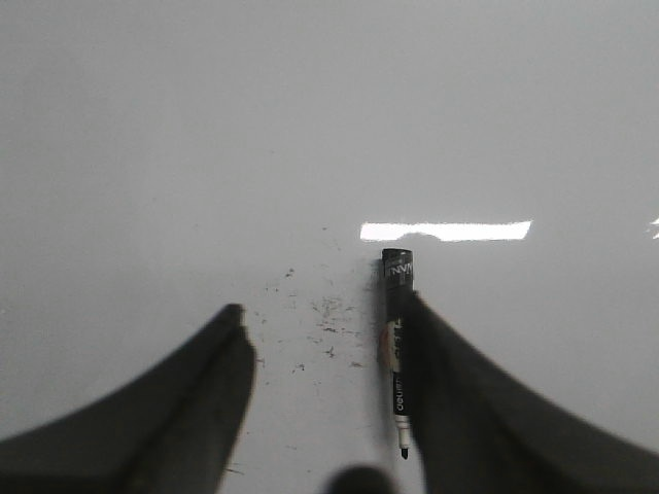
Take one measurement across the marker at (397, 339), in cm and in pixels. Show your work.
Actual size ≈ 12.4 cm
Edges: (397, 249), (397, 431)
Size in pixels = 431 − 249 = 182 px
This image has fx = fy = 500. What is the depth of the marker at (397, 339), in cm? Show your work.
Depth = focal length × actual size / size in pixels = 500 × 12.4 / 182 = 34.1 cm
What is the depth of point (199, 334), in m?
0.109
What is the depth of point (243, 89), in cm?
38.1
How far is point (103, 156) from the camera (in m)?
0.376
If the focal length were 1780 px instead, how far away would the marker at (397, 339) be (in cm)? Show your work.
Depth = focal length × actual size / size in pixels = 1780 × 12.4 / 182 = 121.3 cm
